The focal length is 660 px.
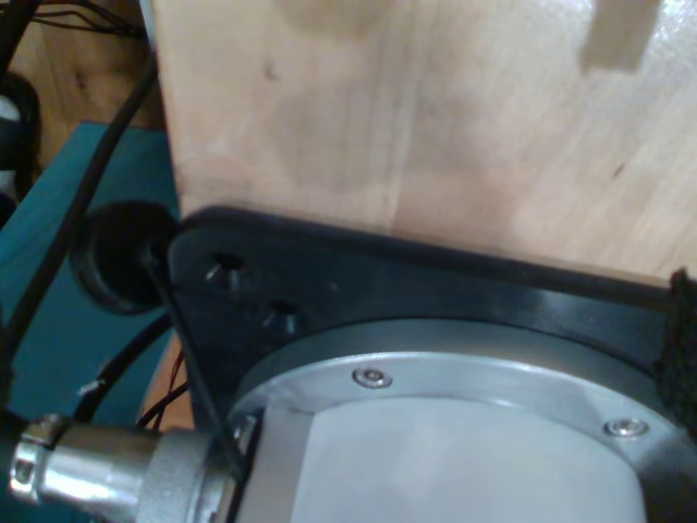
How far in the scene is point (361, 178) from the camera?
4.40 inches

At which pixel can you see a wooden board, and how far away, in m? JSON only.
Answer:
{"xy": [413, 120], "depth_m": 0.101}

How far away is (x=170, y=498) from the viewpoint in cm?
14.4

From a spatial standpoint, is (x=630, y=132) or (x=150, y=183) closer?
(x=630, y=132)

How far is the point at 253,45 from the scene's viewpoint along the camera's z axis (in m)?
0.096

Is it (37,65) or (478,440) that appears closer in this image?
(478,440)

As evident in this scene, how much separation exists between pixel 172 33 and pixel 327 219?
0.135 feet

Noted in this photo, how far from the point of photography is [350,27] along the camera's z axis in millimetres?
91

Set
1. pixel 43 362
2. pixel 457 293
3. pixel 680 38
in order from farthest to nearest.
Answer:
1. pixel 43 362
2. pixel 457 293
3. pixel 680 38

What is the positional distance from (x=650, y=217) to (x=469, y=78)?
0.129 ft

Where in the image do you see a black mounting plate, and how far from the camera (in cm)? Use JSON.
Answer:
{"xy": [327, 295], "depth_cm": 12.9}

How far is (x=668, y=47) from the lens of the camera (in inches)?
3.40

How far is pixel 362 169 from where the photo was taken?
110mm

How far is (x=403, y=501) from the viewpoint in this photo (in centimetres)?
12.4

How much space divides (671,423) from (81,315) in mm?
864

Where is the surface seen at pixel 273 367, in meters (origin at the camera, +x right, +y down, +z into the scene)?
(-0.016, 0.022, 0.144)

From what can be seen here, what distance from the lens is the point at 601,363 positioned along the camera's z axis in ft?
0.428

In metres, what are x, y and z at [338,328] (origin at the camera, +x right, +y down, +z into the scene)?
(-0.002, 0.013, 0.138)
